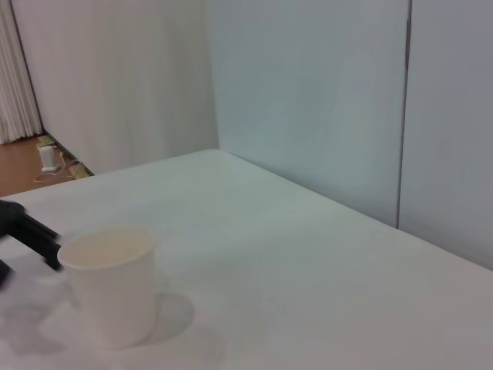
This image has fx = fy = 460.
**What is the true length of the cup, not its size in pixels? Give it in inches.**
about 3.7 inches

